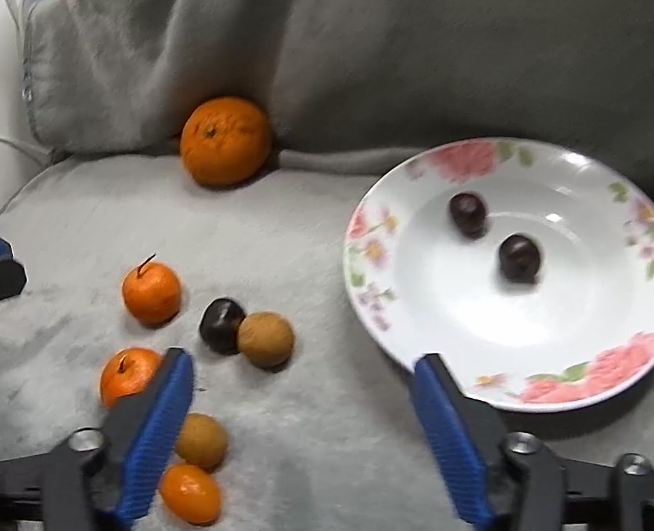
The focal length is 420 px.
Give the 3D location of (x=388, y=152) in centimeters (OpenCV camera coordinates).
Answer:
(4.5, -8.2, 29.6)

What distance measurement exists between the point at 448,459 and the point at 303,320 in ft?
0.478

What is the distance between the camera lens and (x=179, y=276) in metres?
0.261

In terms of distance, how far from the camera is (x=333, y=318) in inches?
8.60

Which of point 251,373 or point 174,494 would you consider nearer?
point 174,494

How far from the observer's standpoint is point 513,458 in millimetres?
68

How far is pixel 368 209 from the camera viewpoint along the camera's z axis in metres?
0.227

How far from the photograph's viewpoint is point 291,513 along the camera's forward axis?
151 mm

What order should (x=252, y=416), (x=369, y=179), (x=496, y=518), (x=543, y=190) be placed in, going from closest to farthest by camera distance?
(x=496, y=518)
(x=252, y=416)
(x=543, y=190)
(x=369, y=179)

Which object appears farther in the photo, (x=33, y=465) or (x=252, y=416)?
(x=252, y=416)

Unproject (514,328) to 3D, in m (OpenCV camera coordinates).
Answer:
(0.092, 0.031, 0.189)

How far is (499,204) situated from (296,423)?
6.74 inches

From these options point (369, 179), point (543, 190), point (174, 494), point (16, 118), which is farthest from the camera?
point (16, 118)

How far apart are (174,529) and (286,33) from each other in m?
0.298

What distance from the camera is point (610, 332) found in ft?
0.530

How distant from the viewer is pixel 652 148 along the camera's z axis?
7.73 inches

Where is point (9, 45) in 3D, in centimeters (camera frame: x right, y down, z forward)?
(-37.7, -26.4, 34.3)

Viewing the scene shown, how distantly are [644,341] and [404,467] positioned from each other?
11.8 centimetres

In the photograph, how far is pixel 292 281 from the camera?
0.241m

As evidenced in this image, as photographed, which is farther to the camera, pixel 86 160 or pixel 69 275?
pixel 86 160

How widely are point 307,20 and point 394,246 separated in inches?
6.09

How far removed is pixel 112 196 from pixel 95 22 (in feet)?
0.556

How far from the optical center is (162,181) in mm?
343
